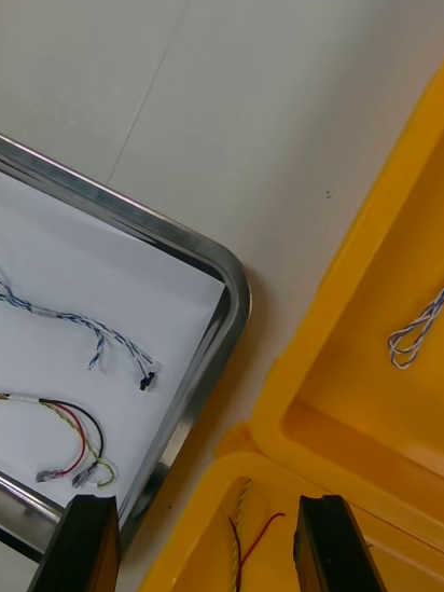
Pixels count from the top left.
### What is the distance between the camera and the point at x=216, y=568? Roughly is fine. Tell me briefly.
Around 31 centimetres.

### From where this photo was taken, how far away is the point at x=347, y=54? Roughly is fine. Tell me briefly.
I'd estimate 27 centimetres.

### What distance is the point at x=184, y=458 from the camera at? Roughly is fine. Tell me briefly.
The camera is 31 centimetres from the point at x=184, y=458.

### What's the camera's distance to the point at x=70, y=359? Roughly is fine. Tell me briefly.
The camera is 30 centimetres from the point at x=70, y=359.

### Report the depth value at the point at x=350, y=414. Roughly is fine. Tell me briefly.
I'd say 29 centimetres.

